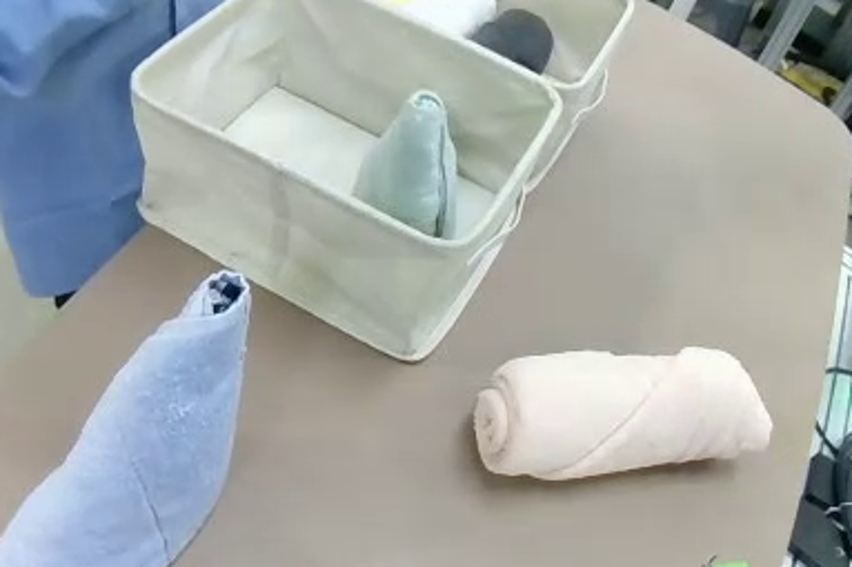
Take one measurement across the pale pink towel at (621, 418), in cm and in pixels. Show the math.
Actual span ≈ 8.1 cm
Endpoints: (615, 356), (627, 467)
Apparent span = √((627 - 615)² + (467 - 356)²) = 112 px
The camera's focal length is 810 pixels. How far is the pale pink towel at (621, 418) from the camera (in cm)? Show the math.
Distance from the camera = focal length × actual span / apparent span = 810 × 8.1 / 112 = 58.6 cm
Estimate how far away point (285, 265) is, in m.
0.600
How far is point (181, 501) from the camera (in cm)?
46.8
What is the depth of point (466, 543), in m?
0.557
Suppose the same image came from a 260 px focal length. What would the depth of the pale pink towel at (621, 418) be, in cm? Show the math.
Distance from the camera = focal length × actual span / apparent span = 260 × 8.1 / 112 = 18.8 cm
